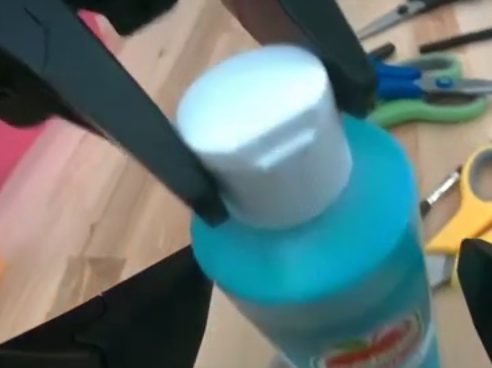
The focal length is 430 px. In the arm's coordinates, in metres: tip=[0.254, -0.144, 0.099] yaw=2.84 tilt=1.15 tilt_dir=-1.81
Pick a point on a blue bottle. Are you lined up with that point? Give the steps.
Blue bottle: pixel (311, 258)
Spot straight below the gripper: (344, 259)
Gap right in the picture ≈ -0.005 m
Gap up in the picture ≈ -0.016 m
Picture right, in the arm's axes = (cos(yaw), sin(yaw)) = (cos(2.84), sin(2.84)) = (-0.955, 0.297)
Picture up, in the arm's axes = (-sin(yaw), cos(yaw)) = (-0.297, -0.955)
Move = gap right × picture right + gap up × picture up = -0.005 × (-0.955, 0.297) + (-0.016) × (-0.297, -0.955) = (0.010, 0.014) m
Goal = tip + move = (0.254, -0.144) + (0.010, 0.014) = (0.264, -0.130) m
Length of the move = √(0.010² + 0.014²) = 0.017 m
Lined up (within 0.02 m)? 0.017 < 0.02, so yes
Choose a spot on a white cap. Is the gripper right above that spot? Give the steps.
White cap: pixel (258, 116)
Spot straight below the gripper: (344, 259)
Gap right in the picture ≈ -0.011 m
Gap up in the picture ≈ -0.004 m
Picture right, in the arm's axes = (cos(yaw), sin(yaw)) = (cos(2.84), sin(2.84)) = (-0.955, 0.297)
Picture up, in the arm's axes = (-sin(yaw), cos(yaw)) = (-0.297, -0.955)
Move = gap right × picture right + gap up × picture up = -0.011 × (-0.955, 0.297) + (-0.004) × (-0.297, -0.955) = (0.012, 0.001) m
Goal = tip + move = (0.254, -0.144) + (0.012, 0.001) = (0.266, -0.143) m
Length of the move = √(0.012² + 0.001²) = 0.012 m
Lined up (within 0.02 m)? 0.012 < 0.02, so yes
